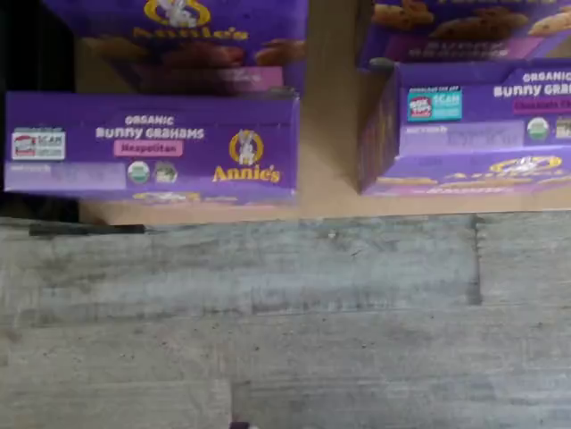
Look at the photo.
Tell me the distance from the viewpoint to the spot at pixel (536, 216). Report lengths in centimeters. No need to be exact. Depth: 51cm.
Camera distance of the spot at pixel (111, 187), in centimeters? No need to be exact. It's about 25cm away.
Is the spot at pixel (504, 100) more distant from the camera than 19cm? yes
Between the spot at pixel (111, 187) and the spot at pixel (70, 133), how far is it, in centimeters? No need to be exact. It's about 3cm.
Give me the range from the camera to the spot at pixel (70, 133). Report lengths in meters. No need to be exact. 0.25m or so.
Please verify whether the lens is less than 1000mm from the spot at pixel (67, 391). yes
